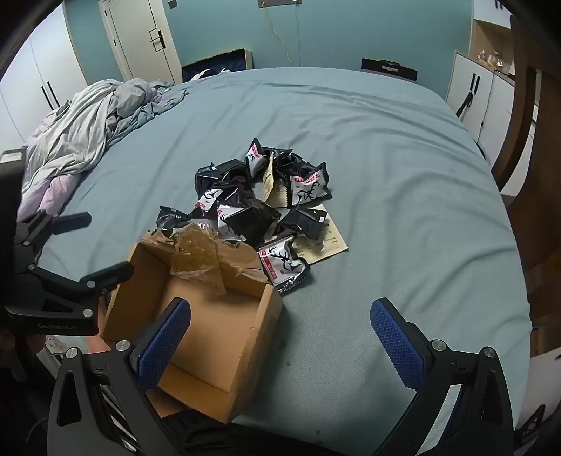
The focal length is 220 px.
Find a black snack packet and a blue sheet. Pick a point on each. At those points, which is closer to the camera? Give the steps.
Black snack packet: pixel (285, 268), depth ≈ 24.0 cm
Blue sheet: pixel (416, 206), depth ≈ 28.1 cm
Comparison: 24.0 < 28.1
Closer to the camera: black snack packet
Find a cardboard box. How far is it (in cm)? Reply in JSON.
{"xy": [213, 371], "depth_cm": 20.8}
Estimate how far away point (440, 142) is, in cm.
36.1
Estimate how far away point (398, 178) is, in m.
0.313
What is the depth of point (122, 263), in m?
0.145
